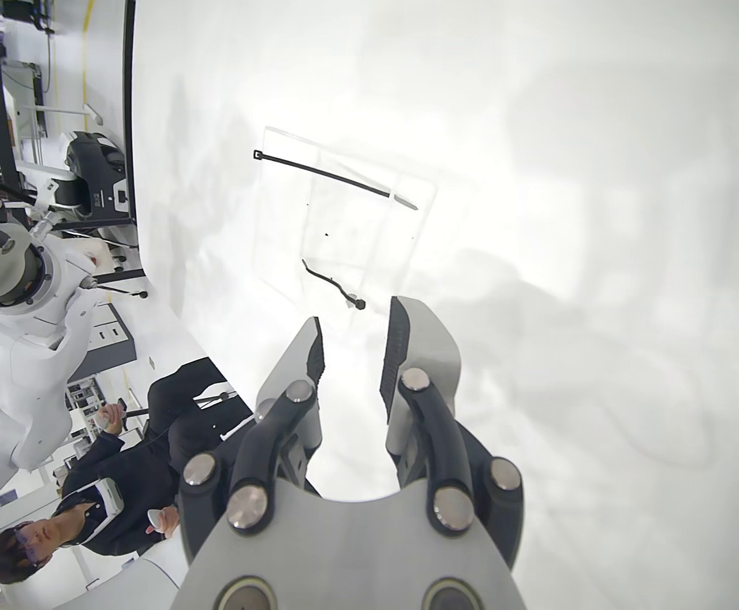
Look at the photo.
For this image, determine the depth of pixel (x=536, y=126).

4.4 inches

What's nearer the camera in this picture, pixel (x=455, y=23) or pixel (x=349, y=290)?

pixel (x=455, y=23)

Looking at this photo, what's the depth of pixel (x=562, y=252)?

4.7 inches

